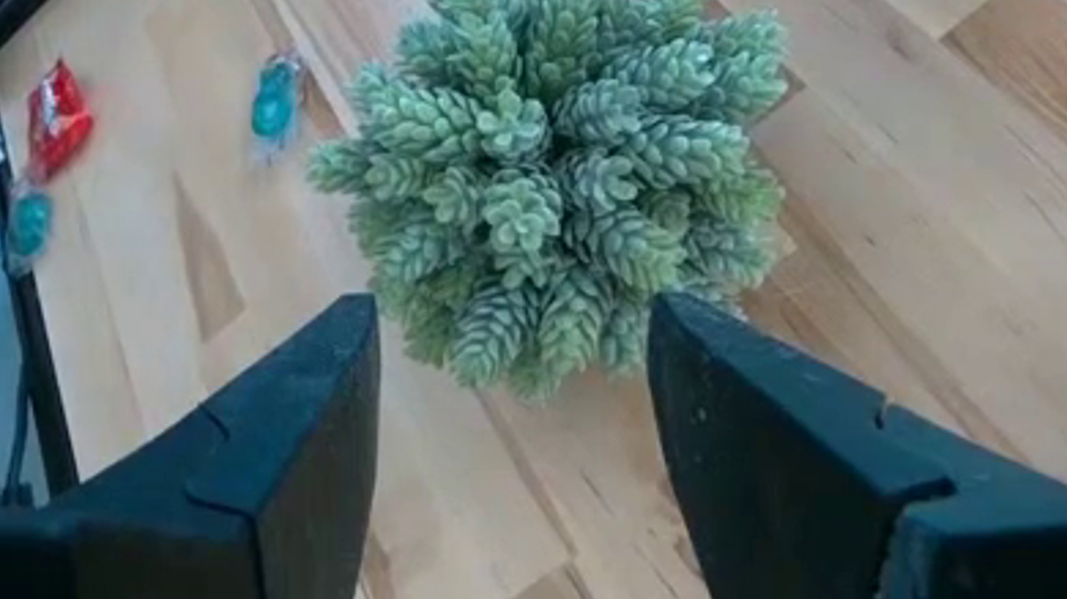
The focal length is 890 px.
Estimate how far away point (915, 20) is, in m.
0.336
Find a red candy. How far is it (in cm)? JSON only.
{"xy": [58, 113], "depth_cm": 59.7}
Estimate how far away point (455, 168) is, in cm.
25.7
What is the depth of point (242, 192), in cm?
49.0
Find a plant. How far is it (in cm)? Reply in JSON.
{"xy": [551, 176], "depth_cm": 25.1}
